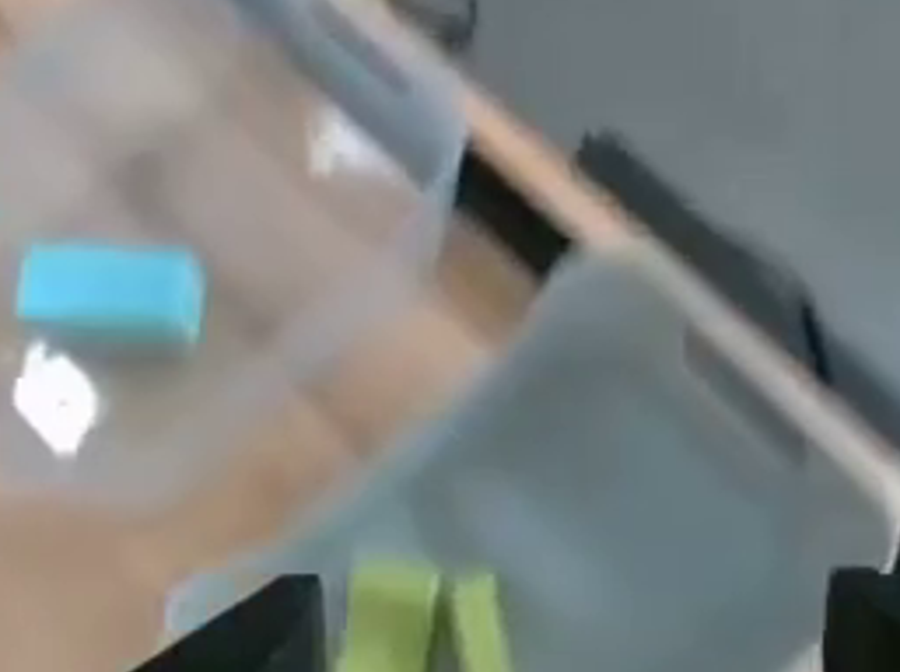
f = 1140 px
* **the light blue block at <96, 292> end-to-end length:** 6.6 centimeters
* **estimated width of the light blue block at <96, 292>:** 3.4 centimeters
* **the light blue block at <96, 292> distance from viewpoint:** 41.5 centimeters
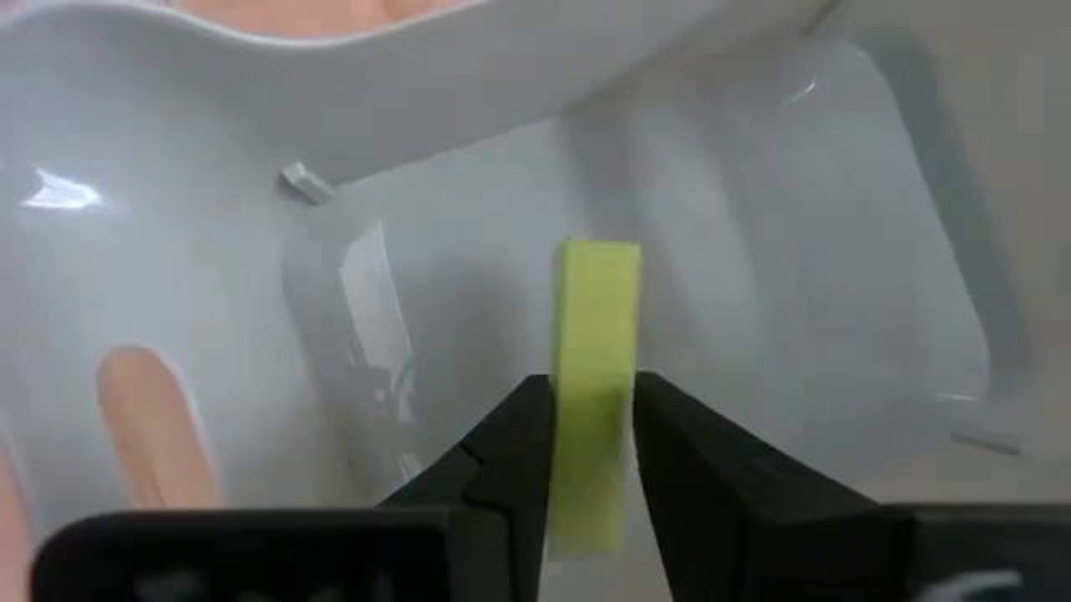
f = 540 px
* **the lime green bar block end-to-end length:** 5.6 centimeters
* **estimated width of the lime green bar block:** 1.4 centimeters
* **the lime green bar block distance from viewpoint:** 10.2 centimeters
